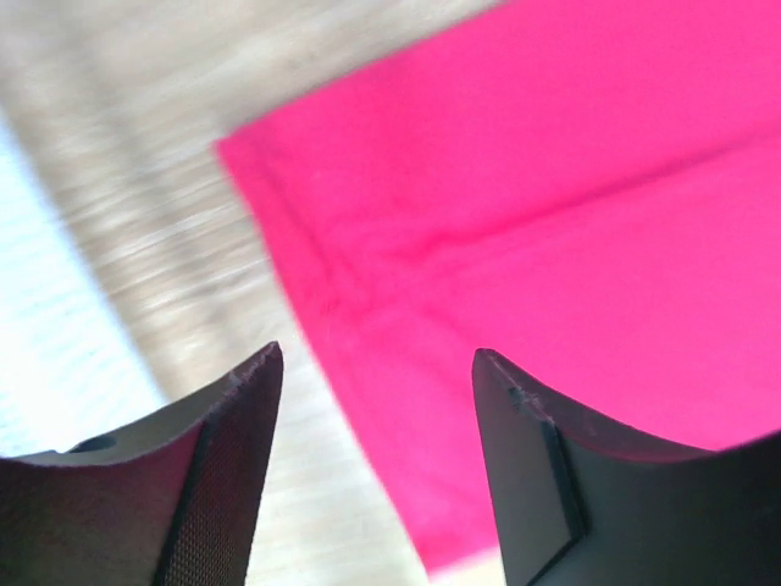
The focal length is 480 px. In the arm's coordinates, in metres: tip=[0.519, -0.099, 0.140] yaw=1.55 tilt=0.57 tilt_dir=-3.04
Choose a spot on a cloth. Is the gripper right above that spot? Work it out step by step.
Cloth: pixel (543, 186)
Where the gripper would land: (400, 259)
Error right in the image: about 0.075 m
Error up in the image: about 0.042 m
Image right, in the arm's axes = (cos(yaw), sin(yaw)) = (cos(1.55), sin(1.55)) = (0.021, 1.000)
Image up, in the arm's axes = (-sin(yaw), cos(yaw)) = (-1.000, 0.021)
Move = error right * image right + error up * image up = 0.075 * (0.021, 1.000) + 0.042 * (-1.000, 0.021) = (-0.040, 0.076) m
New position = tip + move = (0.519, -0.099) + (-0.040, 0.076) = (0.479, -0.023) m
Length of the move = sqrt((-0.040)^2 + 0.076^2) = 0.086 m
Lined up (within 0.02 m)? 0.086 >= 0.02, so no
